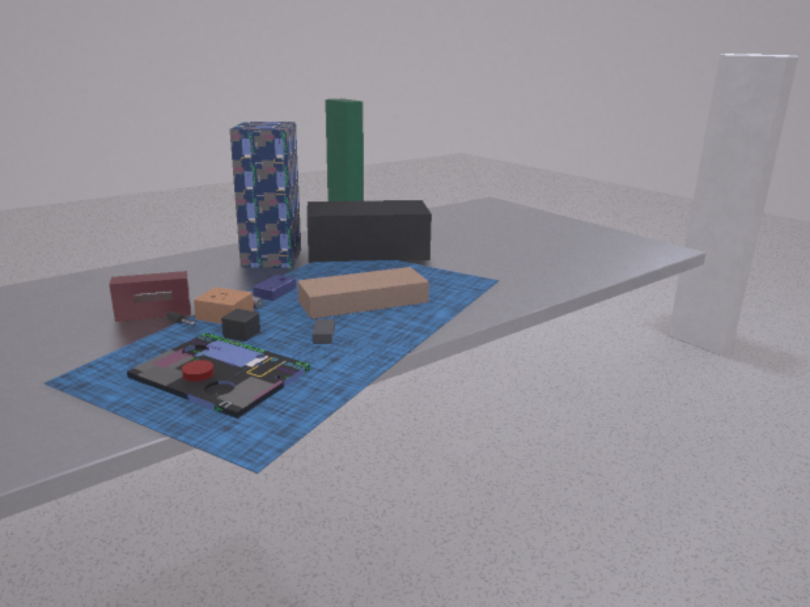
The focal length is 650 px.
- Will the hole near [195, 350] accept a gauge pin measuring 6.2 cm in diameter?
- No
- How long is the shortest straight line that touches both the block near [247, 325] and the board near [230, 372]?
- About 1.3 cm
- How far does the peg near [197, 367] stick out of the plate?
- About 1.0 cm
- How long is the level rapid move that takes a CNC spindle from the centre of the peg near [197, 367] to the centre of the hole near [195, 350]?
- About 6.8 cm
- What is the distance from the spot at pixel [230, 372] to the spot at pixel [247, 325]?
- About 11.3 cm
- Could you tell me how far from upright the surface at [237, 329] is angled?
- About 1°
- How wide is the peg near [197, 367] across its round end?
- About 3.7 cm
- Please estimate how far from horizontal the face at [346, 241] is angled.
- About 90°
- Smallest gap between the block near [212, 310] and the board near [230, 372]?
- About 5.0 cm
